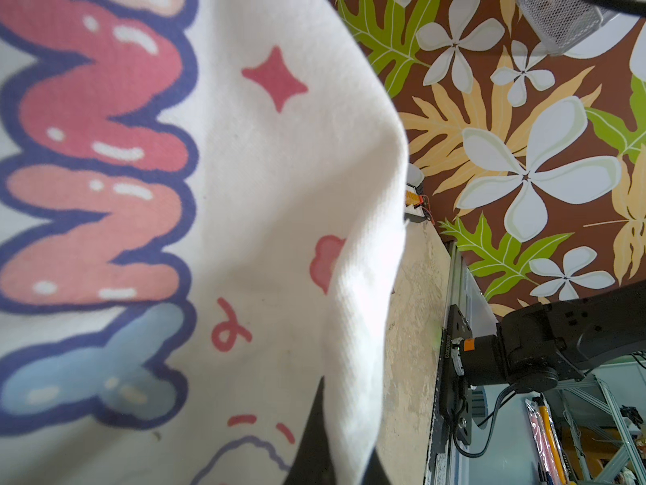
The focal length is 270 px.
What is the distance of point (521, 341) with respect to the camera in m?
0.335

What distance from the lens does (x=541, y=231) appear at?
0.546m

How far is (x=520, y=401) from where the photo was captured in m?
0.593

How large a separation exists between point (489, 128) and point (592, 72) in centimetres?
15.8

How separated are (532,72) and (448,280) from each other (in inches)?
14.78

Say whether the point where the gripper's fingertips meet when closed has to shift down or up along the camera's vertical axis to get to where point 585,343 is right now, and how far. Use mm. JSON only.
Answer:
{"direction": "down", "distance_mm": 56}

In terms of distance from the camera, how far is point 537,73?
0.445 m

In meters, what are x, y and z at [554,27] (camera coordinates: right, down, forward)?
(0.306, -0.266, 0.336)

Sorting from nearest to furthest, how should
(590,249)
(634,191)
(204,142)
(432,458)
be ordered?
(204,142) → (432,458) → (634,191) → (590,249)

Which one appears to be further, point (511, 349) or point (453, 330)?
point (453, 330)

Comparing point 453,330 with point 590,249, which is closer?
point 453,330

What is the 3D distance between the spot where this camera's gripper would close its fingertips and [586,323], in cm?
34.9

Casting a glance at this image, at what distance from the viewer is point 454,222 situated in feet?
2.059

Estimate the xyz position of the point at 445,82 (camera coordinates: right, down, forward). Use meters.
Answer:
(0.242, -0.296, 0.517)

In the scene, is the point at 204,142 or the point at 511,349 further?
the point at 511,349

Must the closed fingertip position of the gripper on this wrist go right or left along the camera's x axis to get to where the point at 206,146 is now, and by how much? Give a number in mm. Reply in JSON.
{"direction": "left", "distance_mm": 42}

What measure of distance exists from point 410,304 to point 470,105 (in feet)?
1.287

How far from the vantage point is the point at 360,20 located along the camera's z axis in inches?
21.38

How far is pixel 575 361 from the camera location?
0.978 feet

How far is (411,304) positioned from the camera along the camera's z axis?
15.34 inches

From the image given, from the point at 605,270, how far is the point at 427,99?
0.489 m

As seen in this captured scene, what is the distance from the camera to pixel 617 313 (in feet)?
0.884

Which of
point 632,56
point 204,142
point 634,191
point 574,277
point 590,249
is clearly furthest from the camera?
point 574,277

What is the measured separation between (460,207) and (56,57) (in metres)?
0.662

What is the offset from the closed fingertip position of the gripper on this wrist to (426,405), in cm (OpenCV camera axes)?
(12.3, 13.8, 23.4)

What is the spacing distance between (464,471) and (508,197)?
468 mm

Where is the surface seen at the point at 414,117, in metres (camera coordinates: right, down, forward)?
(0.199, -0.254, 0.572)
